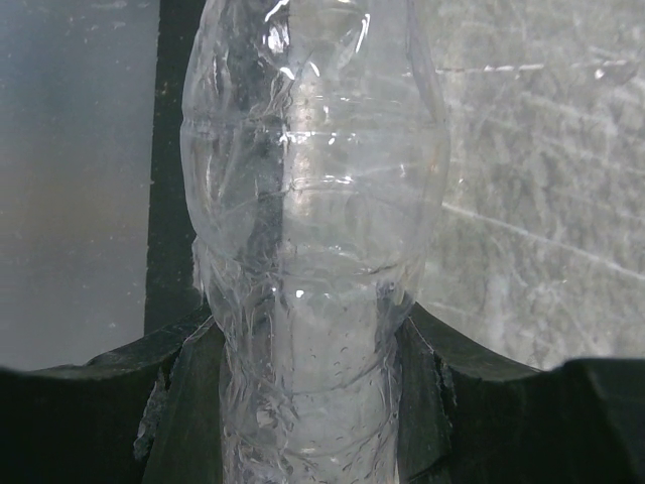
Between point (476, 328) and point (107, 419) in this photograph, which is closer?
point (107, 419)

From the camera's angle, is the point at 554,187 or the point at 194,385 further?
the point at 554,187

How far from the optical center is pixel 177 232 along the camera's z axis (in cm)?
33.9

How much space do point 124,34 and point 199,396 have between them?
0.390m

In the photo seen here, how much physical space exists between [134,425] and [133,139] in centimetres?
34.6

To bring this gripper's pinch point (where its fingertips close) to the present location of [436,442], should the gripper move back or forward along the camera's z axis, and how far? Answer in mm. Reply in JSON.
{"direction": "back", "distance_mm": 76}

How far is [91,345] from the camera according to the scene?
1.116 feet

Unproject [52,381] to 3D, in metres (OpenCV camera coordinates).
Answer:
(-0.033, 0.017, 0.047)

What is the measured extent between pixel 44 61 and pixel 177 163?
17.9 centimetres

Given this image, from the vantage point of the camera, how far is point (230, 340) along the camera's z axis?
0.119m

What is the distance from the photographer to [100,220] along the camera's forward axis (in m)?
0.351

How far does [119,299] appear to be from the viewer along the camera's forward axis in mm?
341

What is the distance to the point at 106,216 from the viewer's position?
0.351m

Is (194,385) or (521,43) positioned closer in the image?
(194,385)

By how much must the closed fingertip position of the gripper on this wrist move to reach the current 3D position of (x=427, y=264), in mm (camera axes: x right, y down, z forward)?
(83, 1, 164)

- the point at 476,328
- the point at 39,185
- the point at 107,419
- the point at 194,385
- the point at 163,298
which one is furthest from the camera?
the point at 39,185

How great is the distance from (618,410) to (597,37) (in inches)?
15.06

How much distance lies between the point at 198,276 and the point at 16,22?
31.7cm

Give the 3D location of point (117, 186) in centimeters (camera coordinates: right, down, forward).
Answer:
(-19.0, -4.9, 35.2)

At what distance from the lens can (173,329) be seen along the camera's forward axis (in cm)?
10.0

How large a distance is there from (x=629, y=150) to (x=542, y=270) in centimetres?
11.4

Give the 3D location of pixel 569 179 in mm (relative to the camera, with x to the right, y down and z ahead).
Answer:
(186, -47, 305)

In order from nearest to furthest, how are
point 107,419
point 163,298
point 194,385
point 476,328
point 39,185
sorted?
point 107,419, point 194,385, point 476,328, point 163,298, point 39,185

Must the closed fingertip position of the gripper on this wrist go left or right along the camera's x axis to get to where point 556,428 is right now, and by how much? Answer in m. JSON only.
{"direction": "right", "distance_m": 0.028}

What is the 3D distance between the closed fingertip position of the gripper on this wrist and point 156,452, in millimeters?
83

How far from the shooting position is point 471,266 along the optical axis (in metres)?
0.308

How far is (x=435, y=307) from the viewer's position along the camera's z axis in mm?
309
